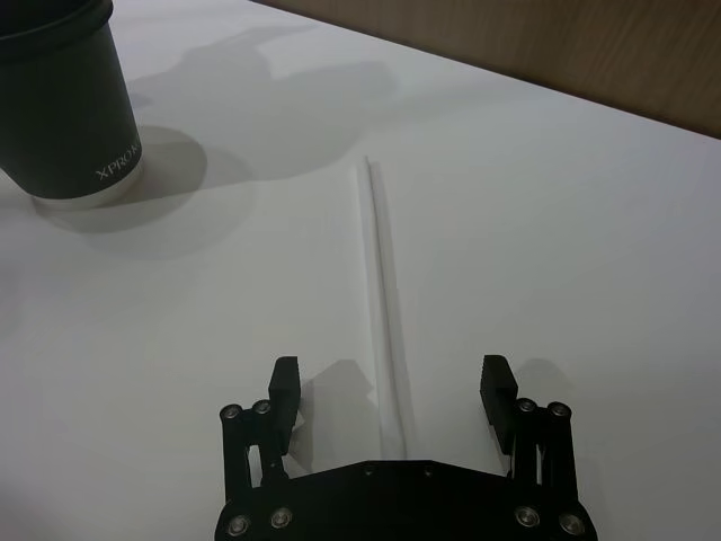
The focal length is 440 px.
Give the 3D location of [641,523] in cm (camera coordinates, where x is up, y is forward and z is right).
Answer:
(-9.2, 15.9, 10.1)

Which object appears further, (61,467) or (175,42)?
(175,42)

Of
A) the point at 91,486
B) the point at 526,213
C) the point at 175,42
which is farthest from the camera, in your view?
the point at 175,42

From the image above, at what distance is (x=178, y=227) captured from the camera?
23.9 cm

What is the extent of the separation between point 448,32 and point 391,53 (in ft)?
0.158

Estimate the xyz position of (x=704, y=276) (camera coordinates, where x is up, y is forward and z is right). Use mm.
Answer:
(-3, 232, 181)

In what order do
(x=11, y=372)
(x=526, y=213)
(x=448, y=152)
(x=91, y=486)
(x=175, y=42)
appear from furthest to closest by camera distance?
(x=175, y=42), (x=448, y=152), (x=526, y=213), (x=11, y=372), (x=91, y=486)

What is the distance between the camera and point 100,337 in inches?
7.71

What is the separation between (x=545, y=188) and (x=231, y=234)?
188mm

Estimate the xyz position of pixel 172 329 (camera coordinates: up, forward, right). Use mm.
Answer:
(-27, 200, -86)

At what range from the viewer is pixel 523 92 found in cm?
33.2

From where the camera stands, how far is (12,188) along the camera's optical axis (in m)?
0.250

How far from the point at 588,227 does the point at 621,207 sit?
0.030 metres

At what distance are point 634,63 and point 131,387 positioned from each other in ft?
1.189

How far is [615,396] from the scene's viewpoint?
0.618 ft

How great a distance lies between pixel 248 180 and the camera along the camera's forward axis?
263mm

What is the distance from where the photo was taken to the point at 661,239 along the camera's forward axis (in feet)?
0.813

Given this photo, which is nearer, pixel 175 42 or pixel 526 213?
pixel 526 213

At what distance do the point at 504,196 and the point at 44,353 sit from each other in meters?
0.248

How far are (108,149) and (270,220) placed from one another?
3.45 inches

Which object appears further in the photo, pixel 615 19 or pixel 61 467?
pixel 615 19

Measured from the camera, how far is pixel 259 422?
147 millimetres

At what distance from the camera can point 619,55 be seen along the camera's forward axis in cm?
30.3
